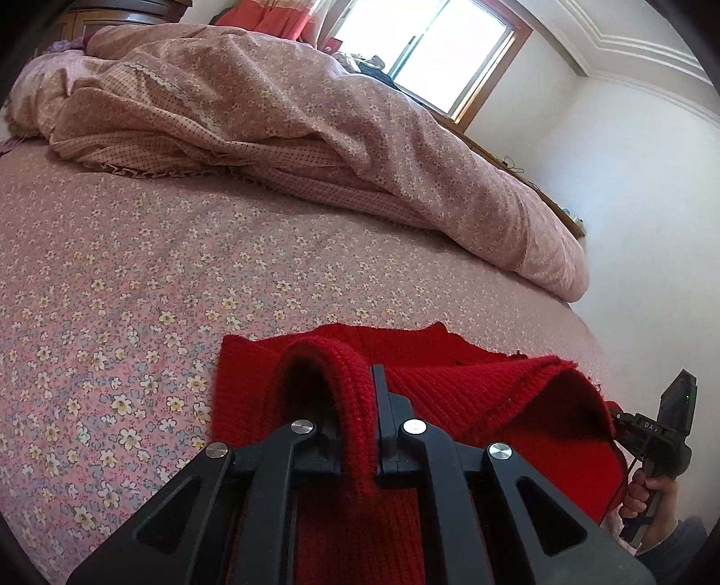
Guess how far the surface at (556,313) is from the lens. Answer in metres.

0.558

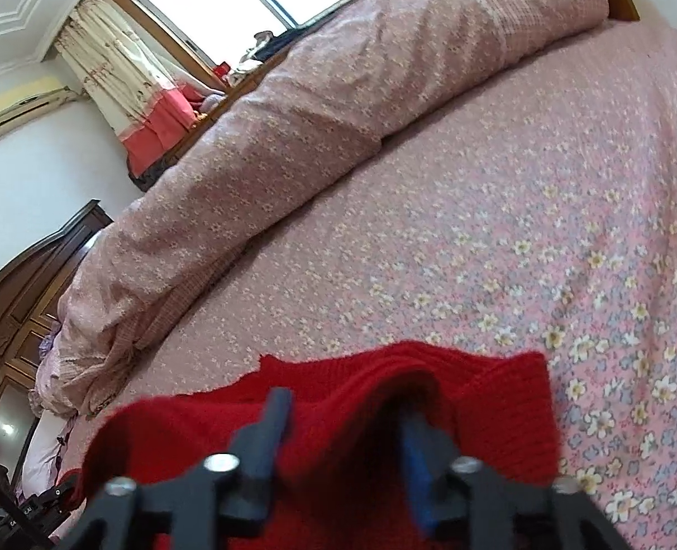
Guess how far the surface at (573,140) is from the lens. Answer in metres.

0.198

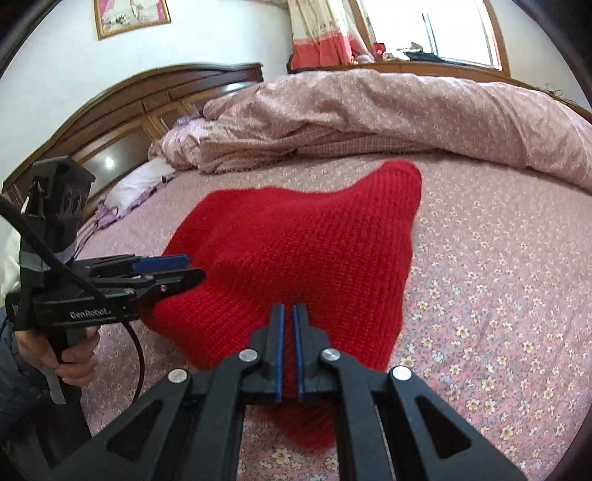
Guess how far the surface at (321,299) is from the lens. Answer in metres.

0.118

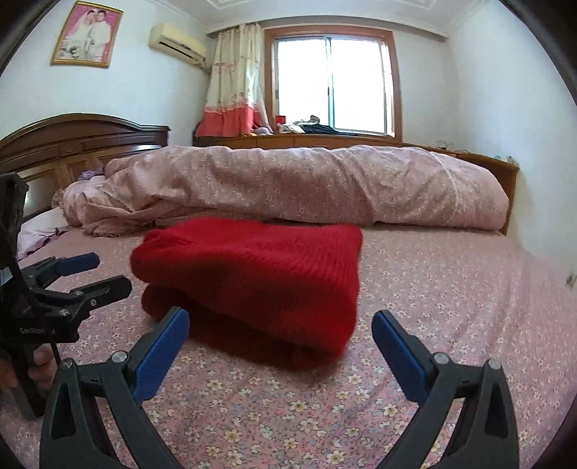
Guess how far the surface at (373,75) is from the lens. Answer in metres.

1.846

